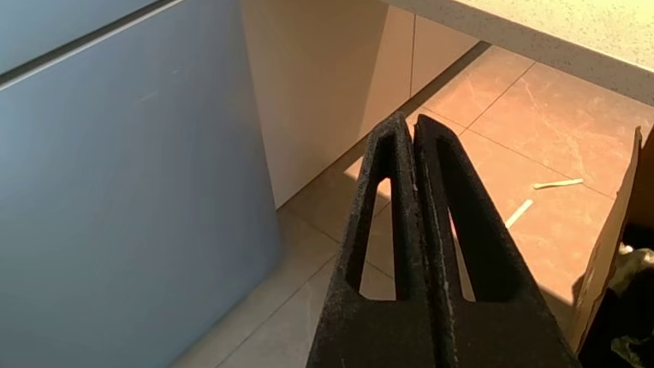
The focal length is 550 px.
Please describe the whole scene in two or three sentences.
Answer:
A black two-fingered gripper points down toward a tiled floor, with a smooth blue-grey surface on the left and pale cabinet panels behind. Sunlight falls on part of the floor, where two thin pale strips are lying. On the right, below a speckled countertop, is an open cardboard box with dark and crumpled contents.
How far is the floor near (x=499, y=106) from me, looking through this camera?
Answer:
174.7 centimeters or so.
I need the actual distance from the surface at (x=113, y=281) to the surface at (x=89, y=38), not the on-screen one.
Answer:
About 42.5 centimeters.
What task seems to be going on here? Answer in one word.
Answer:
Cleaning
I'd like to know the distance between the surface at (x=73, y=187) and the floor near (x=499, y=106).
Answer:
approx 133.4 centimeters
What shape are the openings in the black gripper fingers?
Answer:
Long and tapered, roughly triangular
